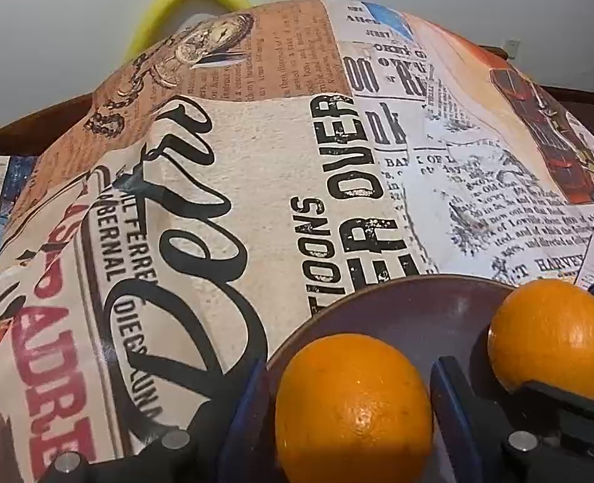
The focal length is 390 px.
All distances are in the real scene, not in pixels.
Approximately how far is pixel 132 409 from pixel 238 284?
91 mm

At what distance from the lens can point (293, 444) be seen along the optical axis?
0.334 feet

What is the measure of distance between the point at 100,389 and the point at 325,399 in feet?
0.42

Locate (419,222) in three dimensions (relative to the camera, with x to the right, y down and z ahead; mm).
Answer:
(83, -14, 254)

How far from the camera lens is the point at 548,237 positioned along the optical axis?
0.741ft

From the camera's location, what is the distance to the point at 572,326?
11.4 centimetres

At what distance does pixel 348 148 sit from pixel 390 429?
0.24 meters

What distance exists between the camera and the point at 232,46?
0.37 meters

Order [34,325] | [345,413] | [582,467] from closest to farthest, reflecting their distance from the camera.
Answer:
[582,467] → [345,413] → [34,325]

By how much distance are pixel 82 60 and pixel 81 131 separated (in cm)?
96.9

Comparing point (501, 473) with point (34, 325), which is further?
point (34, 325)

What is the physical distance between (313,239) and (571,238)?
7.31 inches

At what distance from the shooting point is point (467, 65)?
16.14 inches

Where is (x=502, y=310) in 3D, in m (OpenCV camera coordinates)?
(0.084, 0.028, 0.141)

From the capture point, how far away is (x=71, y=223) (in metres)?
0.27

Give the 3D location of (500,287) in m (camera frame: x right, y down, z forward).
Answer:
(0.105, 0.023, 0.181)

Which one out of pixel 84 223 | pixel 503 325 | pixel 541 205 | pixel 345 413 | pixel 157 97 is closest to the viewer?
pixel 345 413

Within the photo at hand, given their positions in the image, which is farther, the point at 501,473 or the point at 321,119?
the point at 321,119

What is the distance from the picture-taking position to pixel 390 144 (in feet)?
1.01

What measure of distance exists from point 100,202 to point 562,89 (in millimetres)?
2137

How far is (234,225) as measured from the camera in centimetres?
24.9

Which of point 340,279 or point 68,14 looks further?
point 68,14

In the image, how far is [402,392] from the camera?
101mm
